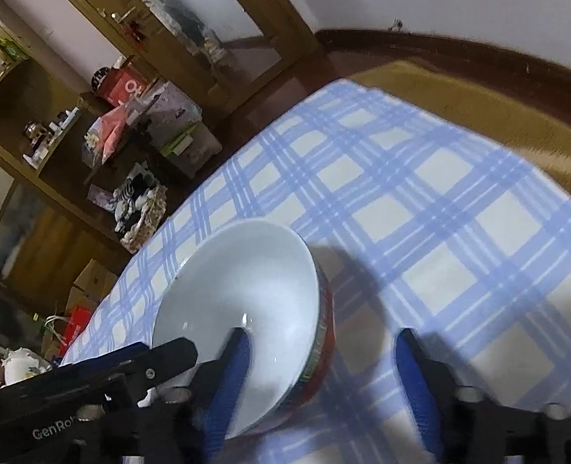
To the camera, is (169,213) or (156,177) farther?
(156,177)

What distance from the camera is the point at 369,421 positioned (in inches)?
4.67

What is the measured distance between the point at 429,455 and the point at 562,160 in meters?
0.181

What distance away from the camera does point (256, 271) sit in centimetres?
16.8

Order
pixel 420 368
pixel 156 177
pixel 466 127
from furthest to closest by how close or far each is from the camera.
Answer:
pixel 156 177, pixel 466 127, pixel 420 368

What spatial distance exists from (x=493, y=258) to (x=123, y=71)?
171.8 centimetres

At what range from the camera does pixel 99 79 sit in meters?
1.251

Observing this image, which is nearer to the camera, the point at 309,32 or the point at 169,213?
the point at 169,213

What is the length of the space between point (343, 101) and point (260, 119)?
1302mm

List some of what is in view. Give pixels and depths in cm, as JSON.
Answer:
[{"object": "bowl", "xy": [243, 303], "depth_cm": 17.2}]

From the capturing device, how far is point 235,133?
157.6 centimetres

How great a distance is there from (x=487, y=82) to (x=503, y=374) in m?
1.041

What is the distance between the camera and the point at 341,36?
1.512m

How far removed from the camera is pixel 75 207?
1.129m

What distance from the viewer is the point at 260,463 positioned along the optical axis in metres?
0.129

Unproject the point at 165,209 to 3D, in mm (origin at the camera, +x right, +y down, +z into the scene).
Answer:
(-514, -100, 1268)

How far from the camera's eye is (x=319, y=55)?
5.512 feet

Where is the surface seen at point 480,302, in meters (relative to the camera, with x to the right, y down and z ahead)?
(0.090, 0.032, 0.121)
